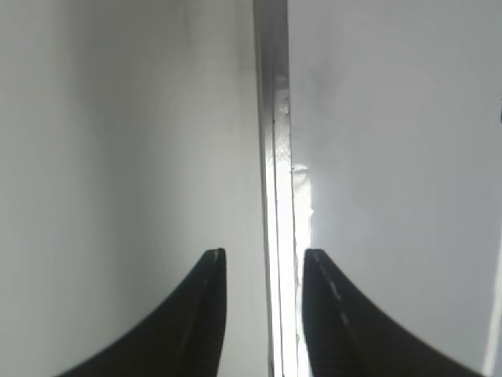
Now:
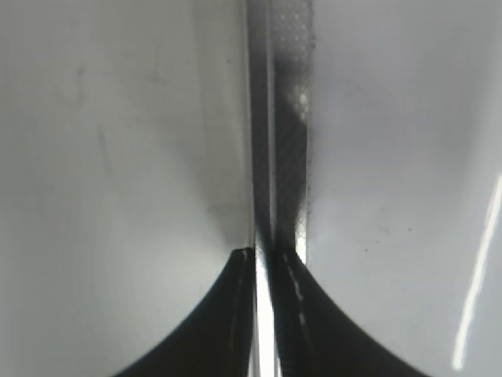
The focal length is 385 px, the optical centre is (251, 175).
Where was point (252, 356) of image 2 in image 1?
[263, 165]
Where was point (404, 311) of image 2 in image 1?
[348, 133]
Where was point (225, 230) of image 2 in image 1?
[248, 79]
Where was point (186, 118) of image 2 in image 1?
[229, 14]
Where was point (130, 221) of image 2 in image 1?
[199, 72]
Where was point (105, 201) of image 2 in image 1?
[188, 61]
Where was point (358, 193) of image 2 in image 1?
[316, 56]
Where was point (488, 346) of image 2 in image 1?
[403, 163]
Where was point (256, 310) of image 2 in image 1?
[264, 131]
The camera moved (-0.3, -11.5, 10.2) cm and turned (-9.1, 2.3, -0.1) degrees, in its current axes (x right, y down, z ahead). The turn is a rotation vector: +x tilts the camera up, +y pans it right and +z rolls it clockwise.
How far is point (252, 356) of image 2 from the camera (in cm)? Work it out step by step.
Match in image 1: (263, 165)
Lens distortion: small
Without the rotation = (263, 165) rotated by (9.1, -2.3, 0.1) degrees = (248, 103)
Parallax in y = 103 - 356 = -253 px
Pixels from centre = 103 - 175 = -72 px
Depth = (focal length · move down - pixels from centre · move ahead) / parallax = (385 · (-11.5) - (-72) · 10.2) / (-253) = (-4427.5 - (-734.4)) / (-253) = -3693.1 / (-253) = 14.6 cm
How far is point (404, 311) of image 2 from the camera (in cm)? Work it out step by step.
Match in image 1: (348, 133)
Lens distortion: small
Without the rotation = (348, 133) rotated by (9.1, -2.3, 0.1) degrees = (335, 70)
Parallax in y = 70 - 311 = -241 px
Pixels from centre = 70 - 175 = -105 px
Depth = (focal length · move down - pixels from centre · move ahead) / parallax = (385 · (-11.5) - (-105) · 10.2) / (-241) = (-4427.5 - (-1071)) / (-241) = -3356.5 / (-241) = 13.9 cm
